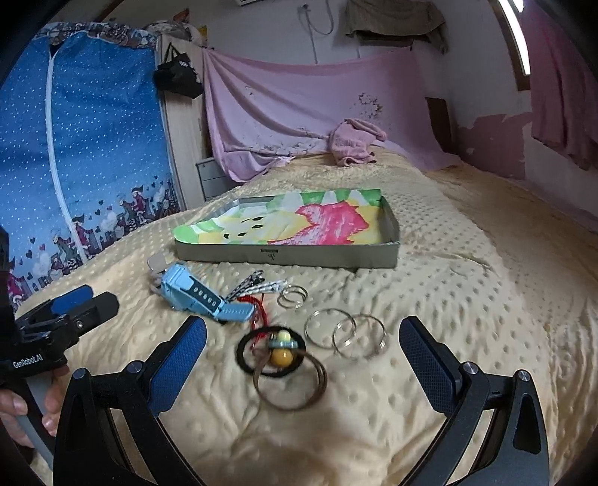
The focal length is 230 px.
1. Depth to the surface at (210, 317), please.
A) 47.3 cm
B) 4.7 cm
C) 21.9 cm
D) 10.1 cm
C
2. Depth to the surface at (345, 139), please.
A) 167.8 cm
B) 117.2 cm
B
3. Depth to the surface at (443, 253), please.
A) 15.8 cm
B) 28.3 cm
B
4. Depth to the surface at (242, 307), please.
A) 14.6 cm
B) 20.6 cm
B
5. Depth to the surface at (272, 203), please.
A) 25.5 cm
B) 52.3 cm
B
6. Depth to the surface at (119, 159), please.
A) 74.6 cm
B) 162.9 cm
A
